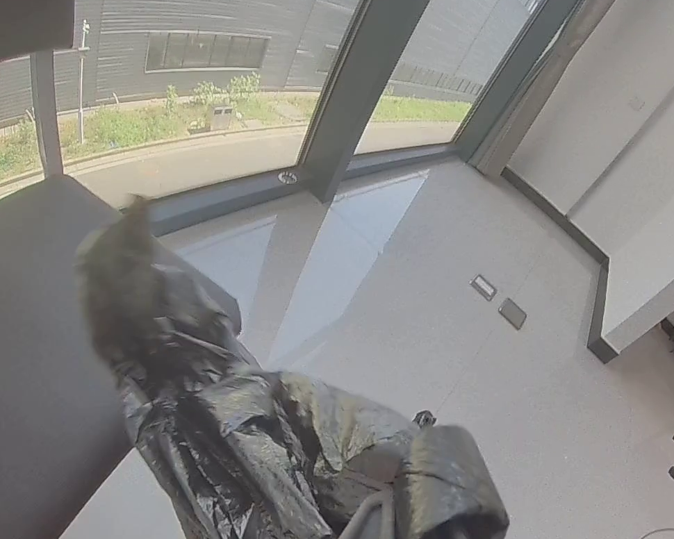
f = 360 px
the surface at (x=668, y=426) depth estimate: 1.25 m.
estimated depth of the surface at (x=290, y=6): 0.86 m.
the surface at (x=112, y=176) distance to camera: 0.85 m.
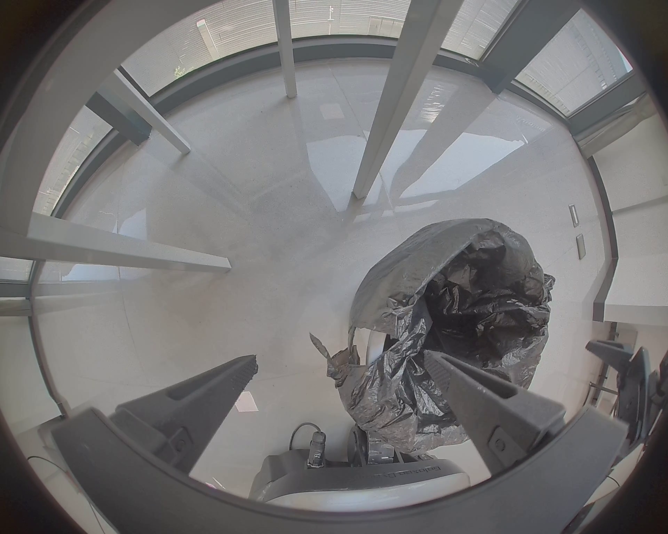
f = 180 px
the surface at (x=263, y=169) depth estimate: 0.36 m.
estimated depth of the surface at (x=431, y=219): 0.38 m.
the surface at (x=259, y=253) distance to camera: 0.35 m.
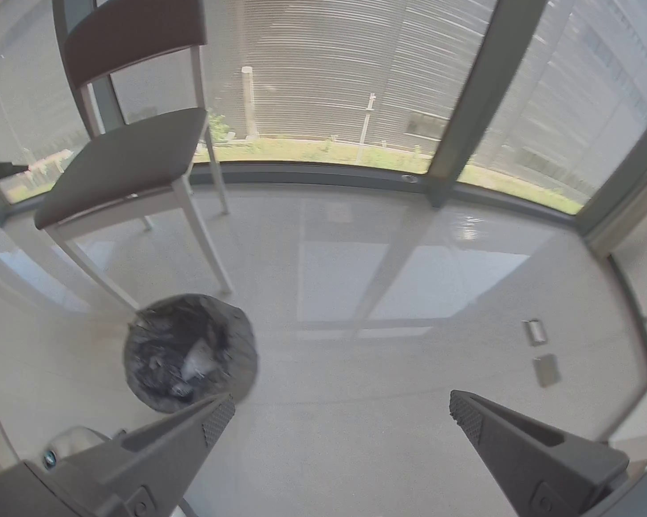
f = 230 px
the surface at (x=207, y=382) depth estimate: 0.33 m.
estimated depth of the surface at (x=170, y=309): 0.41 m.
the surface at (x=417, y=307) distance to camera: 0.73 m.
